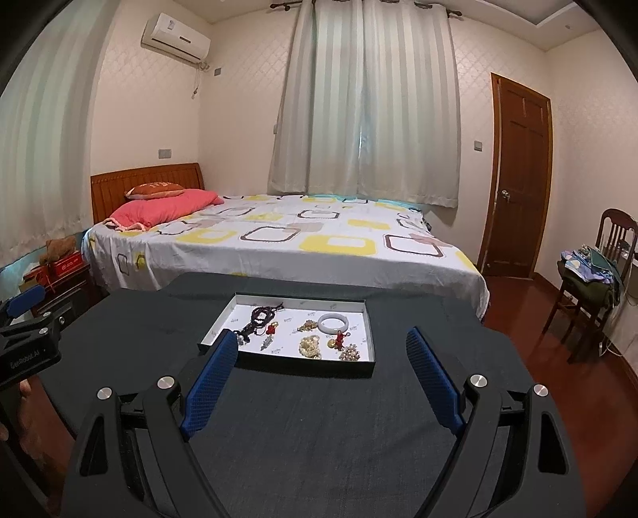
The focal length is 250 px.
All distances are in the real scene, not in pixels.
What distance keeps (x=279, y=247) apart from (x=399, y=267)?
39.8cm

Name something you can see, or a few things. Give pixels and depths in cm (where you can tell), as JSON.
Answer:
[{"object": "white bangle", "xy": [333, 324]}, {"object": "tray", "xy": [278, 360], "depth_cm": 38.9}, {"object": "desk", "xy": [319, 430], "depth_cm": 29.2}, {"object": "bedsheet", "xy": [278, 247], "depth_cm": 80.4}]

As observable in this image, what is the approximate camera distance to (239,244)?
861 mm

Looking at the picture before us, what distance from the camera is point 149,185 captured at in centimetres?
130.4

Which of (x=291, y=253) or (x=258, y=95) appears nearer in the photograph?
(x=291, y=253)

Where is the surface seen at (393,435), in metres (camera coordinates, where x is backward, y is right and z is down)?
(-0.278, 0.101, 0.240)

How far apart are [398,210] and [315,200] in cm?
64.1

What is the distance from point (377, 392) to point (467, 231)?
2119 millimetres

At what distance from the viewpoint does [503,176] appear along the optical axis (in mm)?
1670

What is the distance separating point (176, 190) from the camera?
1479mm

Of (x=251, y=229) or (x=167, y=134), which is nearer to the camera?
(x=251, y=229)

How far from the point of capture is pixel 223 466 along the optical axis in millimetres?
219

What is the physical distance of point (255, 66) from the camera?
5.615 feet

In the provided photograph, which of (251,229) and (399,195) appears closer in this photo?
(251,229)

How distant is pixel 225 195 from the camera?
7.366ft

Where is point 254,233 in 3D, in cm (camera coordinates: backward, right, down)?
(-99.6, -28.6, -14.2)

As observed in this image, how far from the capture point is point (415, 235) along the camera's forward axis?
3.422 feet

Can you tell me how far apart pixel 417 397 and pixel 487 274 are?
89.05 inches
